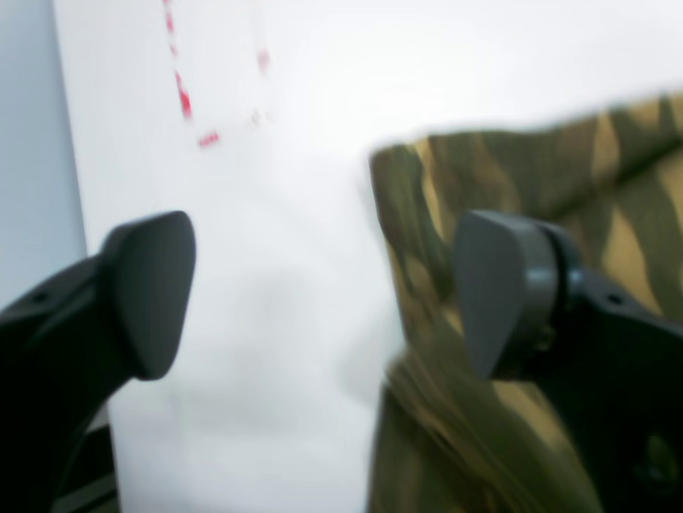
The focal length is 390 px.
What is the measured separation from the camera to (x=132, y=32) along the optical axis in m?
0.335

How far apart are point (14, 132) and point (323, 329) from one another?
1.447 feet

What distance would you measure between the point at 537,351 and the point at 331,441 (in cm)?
18.7

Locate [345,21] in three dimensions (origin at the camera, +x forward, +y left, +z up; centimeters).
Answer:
(23.1, -0.2, 13.7)

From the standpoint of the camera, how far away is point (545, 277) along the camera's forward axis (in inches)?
2.77

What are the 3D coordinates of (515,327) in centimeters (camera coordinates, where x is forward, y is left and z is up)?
(7.4, -3.3, -1.3)

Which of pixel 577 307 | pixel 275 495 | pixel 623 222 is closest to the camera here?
pixel 577 307

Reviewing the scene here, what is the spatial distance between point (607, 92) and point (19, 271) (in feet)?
1.713

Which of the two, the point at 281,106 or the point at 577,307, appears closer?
the point at 577,307

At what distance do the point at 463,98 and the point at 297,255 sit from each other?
5.06 inches

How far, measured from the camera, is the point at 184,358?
0.977ft

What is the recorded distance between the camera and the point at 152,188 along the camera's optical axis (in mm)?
320

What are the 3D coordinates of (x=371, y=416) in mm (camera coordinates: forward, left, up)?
(221, -17, -90)

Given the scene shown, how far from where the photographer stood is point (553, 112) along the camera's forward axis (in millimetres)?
178

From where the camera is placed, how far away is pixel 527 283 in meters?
0.071

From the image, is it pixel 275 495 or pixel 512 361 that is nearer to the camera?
pixel 512 361

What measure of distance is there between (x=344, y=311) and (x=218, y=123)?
164 millimetres

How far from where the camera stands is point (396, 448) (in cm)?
20.9

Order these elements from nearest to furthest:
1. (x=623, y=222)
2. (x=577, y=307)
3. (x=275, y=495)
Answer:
(x=577, y=307) < (x=623, y=222) < (x=275, y=495)

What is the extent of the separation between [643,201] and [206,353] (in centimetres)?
27.2

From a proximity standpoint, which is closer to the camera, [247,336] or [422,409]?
[422,409]

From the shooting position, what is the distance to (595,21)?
0.170 m

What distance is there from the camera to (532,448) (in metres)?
0.168
